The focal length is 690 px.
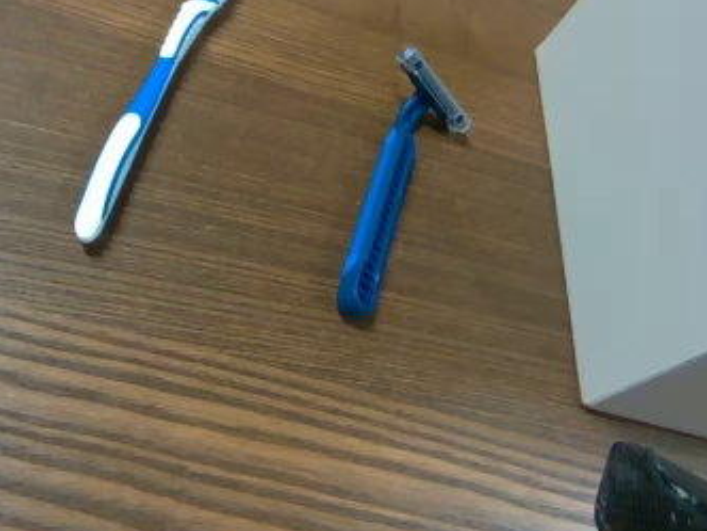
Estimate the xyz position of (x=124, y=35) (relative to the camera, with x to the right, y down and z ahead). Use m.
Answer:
(-0.087, -0.088, 0.252)

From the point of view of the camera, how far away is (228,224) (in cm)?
23.1

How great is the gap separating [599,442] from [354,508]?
9.6 centimetres

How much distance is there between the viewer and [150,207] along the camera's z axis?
222mm

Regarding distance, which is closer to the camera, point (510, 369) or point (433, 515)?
point (433, 515)

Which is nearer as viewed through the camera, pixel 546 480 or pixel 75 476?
pixel 75 476

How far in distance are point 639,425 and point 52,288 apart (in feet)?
0.677

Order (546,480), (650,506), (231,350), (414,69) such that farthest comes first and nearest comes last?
1. (414,69)
2. (546,480)
3. (231,350)
4. (650,506)

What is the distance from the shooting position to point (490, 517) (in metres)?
0.220

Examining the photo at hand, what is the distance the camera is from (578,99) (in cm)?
30.2

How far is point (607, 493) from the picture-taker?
100 millimetres

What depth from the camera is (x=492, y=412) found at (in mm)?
238

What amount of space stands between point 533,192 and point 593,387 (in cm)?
8.7

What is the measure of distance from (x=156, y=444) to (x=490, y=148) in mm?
188

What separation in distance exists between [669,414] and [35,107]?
0.240 metres

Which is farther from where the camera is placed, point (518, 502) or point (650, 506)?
point (518, 502)

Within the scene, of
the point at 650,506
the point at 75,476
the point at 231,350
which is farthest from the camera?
the point at 231,350

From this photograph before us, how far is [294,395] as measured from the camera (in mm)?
212

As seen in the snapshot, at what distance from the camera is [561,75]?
31.9 centimetres

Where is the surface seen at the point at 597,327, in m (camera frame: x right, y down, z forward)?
(0.084, 0.021, 0.254)

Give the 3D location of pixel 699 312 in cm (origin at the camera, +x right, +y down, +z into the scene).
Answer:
(9.9, 1.3, 21.3)

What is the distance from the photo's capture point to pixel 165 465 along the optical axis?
18.7cm

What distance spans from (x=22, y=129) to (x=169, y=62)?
0.057 m
